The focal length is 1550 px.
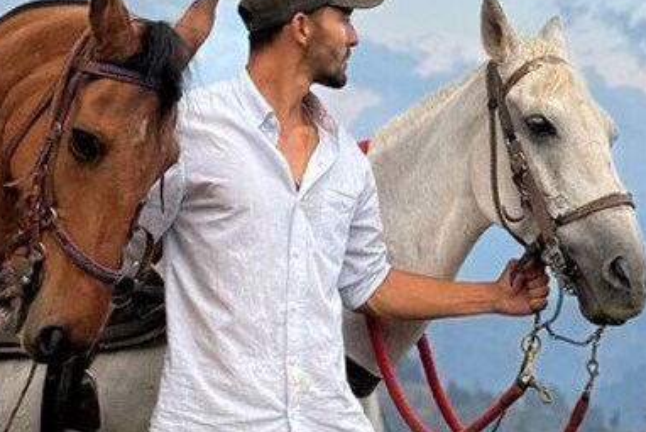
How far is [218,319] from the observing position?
425 cm

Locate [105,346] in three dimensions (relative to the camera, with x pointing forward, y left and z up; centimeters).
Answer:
(522, 72, -43)

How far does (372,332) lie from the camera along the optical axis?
5.16m

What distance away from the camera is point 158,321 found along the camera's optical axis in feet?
16.8

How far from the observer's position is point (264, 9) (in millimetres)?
4403

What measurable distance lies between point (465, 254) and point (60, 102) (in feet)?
6.06

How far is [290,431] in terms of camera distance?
167 inches

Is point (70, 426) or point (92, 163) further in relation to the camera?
point (70, 426)

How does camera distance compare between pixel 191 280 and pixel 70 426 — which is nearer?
pixel 191 280

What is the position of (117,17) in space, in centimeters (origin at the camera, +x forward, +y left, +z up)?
(409, 52, 50)

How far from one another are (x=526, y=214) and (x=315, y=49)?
109cm

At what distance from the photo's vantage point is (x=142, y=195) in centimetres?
405

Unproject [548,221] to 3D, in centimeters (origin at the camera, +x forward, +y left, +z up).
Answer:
(496, -72, -1)

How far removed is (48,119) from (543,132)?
1.69 meters

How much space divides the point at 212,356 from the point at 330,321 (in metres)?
0.35

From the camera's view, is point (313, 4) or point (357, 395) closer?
point (313, 4)

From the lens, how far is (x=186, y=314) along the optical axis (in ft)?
14.2

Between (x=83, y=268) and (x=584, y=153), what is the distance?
1795mm

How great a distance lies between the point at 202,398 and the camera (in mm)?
4245

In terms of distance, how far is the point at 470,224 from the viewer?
536cm

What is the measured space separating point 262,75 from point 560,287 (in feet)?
4.10
